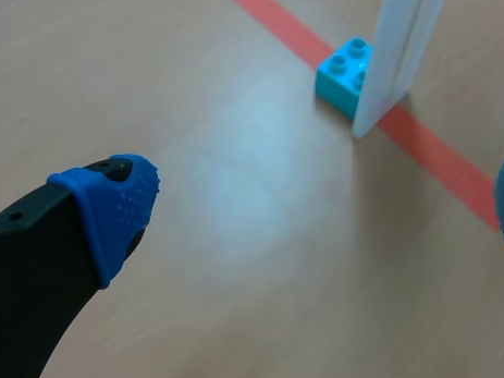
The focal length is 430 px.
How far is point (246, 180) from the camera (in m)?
0.20
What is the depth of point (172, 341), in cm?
16.5
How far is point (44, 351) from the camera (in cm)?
7.8
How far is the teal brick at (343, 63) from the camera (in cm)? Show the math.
Physical size ≈ 3.3 cm
Endpoints: (332, 106), (349, 40)
Size in pixels = sqrt((349 - 332)^2 + (106 - 40)^2) = 68 px
Distance = focal length * physical size / size in pixels = 430 * 3.3 / 68 = 20.9 cm
